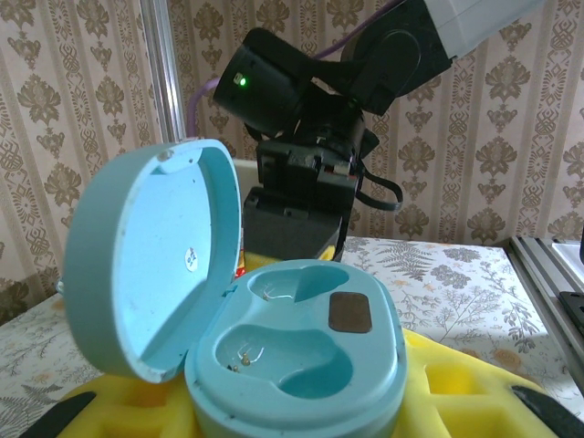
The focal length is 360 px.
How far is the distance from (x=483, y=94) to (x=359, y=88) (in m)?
0.48

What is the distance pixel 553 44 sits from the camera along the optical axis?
571 millimetres

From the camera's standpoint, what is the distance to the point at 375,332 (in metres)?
0.08

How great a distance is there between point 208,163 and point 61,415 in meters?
0.07

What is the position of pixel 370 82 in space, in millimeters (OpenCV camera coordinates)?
(54, -99, 255)

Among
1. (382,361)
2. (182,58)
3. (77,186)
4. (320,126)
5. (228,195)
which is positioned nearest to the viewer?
(382,361)

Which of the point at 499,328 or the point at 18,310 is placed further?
the point at 18,310

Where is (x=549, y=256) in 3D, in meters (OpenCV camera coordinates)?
(0.437, 0.064, 0.604)

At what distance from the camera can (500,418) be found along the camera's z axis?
0.200 feet

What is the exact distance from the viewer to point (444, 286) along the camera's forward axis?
1.760 feet

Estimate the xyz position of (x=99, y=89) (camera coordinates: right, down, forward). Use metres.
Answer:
(-0.357, -0.236, 0.642)

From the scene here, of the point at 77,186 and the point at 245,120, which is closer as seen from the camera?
the point at 245,120

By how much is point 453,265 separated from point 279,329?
23.04 inches

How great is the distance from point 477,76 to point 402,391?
0.69 metres

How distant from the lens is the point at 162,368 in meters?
0.07

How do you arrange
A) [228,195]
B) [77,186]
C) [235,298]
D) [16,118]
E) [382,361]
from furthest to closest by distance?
[77,186] > [16,118] > [228,195] > [235,298] > [382,361]

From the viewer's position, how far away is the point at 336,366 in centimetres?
7.1

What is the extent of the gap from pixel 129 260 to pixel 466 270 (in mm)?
595

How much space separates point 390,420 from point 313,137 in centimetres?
21.9

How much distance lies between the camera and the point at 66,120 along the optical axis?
0.59 m

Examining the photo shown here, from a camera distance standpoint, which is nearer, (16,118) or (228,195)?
(228,195)

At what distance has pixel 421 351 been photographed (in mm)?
77

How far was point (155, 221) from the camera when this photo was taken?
84 millimetres
